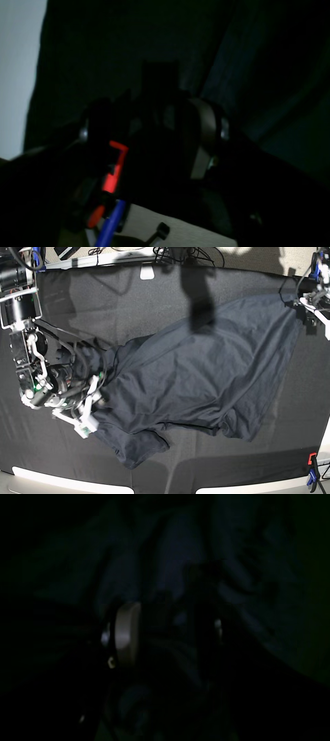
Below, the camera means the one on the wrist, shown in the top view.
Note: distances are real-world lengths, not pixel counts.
- point column 322, row 148 distance from point column 81, row 201: 211 mm
- the red clamp at pixel column 111, row 182 depth from viewpoint: 200 mm
- point column 327, row 62 depth estimate: 153 mm
- d_depth(point column 43, row 137, point column 81, row 201): 78 mm
- point column 99, row 214 vs point column 322, row 148 closest: point column 322, row 148
- point-to-point distance point column 128, row 233–point column 43, row 137: 171 mm
- the red clamp at pixel column 111, row 182 to point column 99, row 214 straight line: 33 mm
